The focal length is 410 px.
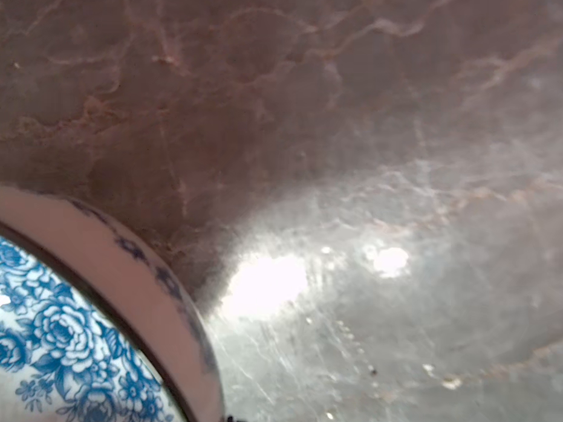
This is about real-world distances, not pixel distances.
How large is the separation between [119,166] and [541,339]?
15.0 cm

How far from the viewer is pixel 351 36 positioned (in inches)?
4.51

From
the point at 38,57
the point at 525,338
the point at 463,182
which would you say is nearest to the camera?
the point at 38,57

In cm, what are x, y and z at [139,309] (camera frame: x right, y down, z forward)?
(-2.6, 1.7, 7.0)

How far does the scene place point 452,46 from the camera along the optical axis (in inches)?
4.61

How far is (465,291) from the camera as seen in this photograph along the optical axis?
145 millimetres

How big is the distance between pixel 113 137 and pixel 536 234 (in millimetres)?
132

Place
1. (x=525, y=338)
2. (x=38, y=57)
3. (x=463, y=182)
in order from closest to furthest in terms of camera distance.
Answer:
(x=38, y=57) → (x=463, y=182) → (x=525, y=338)

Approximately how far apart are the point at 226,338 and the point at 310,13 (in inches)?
4.10

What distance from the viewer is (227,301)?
144mm

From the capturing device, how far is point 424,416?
0.165 m

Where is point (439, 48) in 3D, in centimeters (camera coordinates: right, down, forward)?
(4.0, -4.0, 11.7)

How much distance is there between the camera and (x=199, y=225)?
133mm

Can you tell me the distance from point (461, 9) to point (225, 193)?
77 mm

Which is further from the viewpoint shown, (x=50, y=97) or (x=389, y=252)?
(x=389, y=252)

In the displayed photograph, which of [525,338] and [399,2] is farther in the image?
[525,338]

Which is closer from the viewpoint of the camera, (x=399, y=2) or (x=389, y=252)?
(x=399, y=2)

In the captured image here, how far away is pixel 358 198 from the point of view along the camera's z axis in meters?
0.131

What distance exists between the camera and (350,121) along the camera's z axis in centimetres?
12.3

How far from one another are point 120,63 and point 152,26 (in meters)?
0.014

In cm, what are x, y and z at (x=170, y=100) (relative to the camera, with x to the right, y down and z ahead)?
(-3.4, -3.1, 11.8)

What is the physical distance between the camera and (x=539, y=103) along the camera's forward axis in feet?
0.406

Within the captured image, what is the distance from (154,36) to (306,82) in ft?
0.146
